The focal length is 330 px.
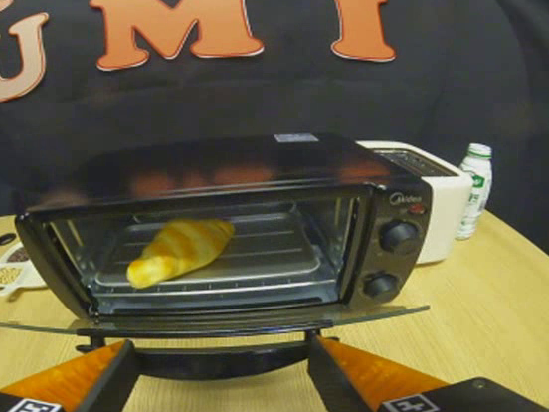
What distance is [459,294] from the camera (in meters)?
0.403

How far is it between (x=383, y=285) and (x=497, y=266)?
34.4 centimetres

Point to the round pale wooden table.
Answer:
(502, 332)

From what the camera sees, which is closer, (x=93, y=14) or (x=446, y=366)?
(x=446, y=366)

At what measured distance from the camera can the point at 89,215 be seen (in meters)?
0.239

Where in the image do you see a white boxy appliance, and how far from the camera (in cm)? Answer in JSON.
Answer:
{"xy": [442, 198], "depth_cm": 39.6}

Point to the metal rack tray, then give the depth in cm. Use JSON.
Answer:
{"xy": [266, 267], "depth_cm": 36.3}

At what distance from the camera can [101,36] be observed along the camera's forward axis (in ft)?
1.857

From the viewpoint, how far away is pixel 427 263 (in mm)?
472

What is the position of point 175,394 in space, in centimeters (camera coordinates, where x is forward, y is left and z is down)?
(24.8, 8.7, 20.3)

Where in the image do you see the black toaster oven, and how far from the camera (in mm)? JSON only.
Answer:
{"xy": [225, 237], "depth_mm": 390}

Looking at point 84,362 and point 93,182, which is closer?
point 84,362

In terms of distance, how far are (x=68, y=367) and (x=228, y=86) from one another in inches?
27.36

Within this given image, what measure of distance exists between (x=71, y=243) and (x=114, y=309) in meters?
0.106

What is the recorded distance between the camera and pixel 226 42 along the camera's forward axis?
0.622m

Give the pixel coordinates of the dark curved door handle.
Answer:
[220, 361]

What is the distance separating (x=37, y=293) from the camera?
0.389 meters

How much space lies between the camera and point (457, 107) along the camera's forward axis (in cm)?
75.0

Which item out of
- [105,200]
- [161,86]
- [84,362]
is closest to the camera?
[84,362]

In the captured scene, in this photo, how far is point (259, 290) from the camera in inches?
13.50

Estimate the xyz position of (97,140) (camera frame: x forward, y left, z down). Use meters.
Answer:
(0.697, 0.420, -0.193)

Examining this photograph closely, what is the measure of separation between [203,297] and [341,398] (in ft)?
0.855
